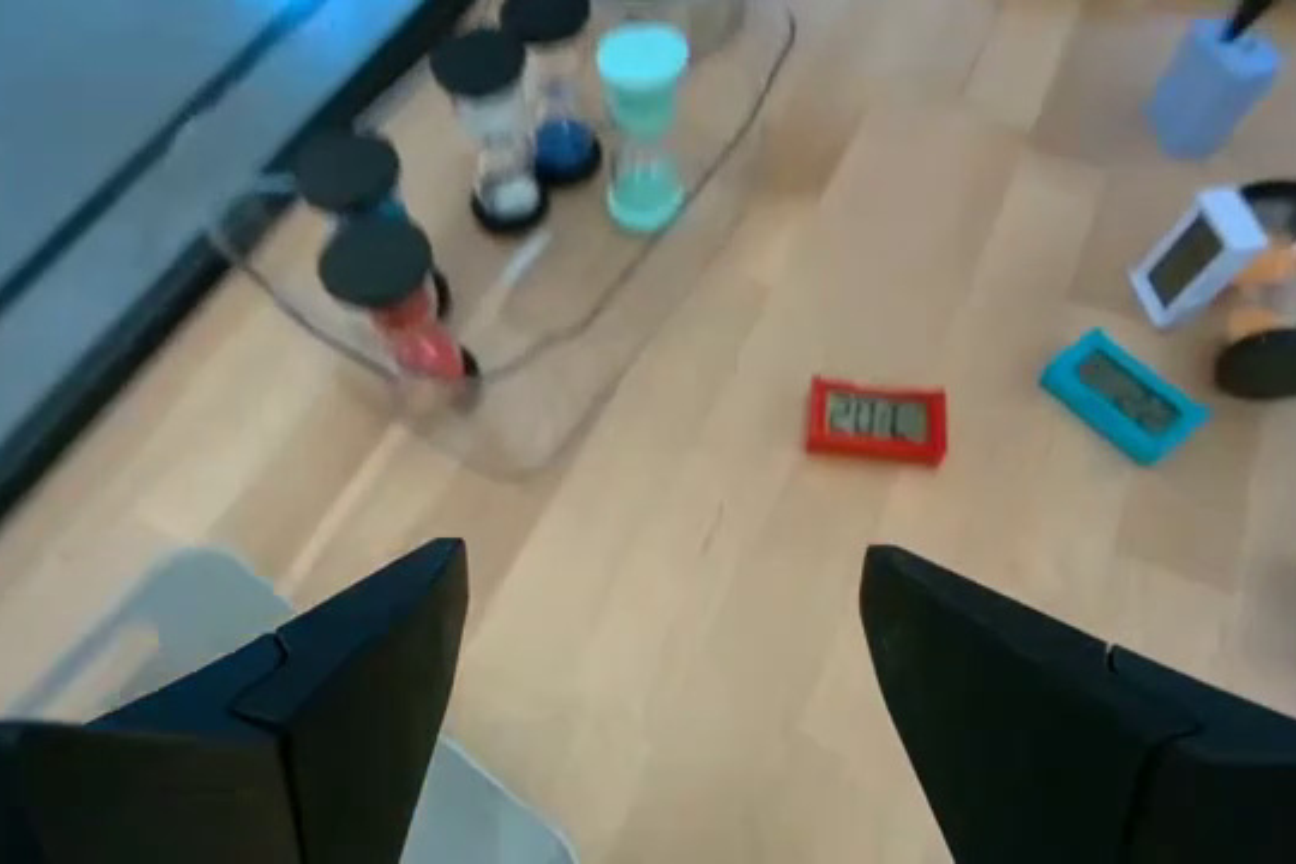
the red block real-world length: 63 millimeters
